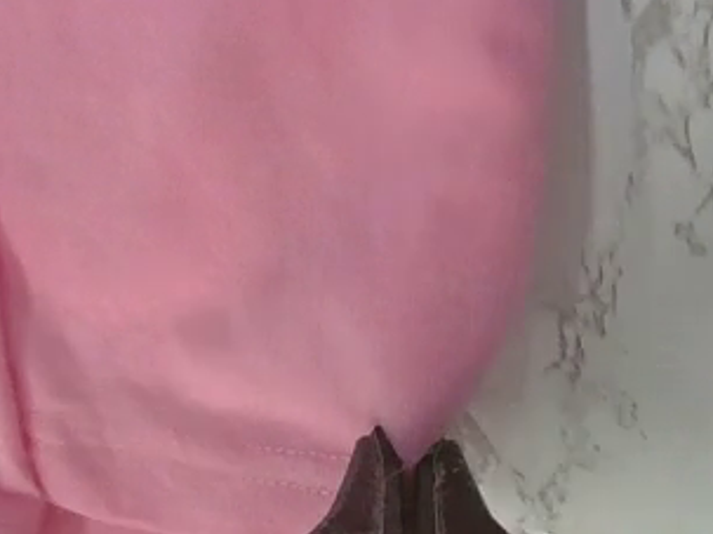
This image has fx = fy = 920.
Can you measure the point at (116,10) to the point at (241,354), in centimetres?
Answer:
It comes to 6.4 centimeters.
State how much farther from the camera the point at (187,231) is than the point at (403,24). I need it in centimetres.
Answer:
It's 2.5 centimeters deeper.
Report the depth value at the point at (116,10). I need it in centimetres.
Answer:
About 16.5 centimeters.
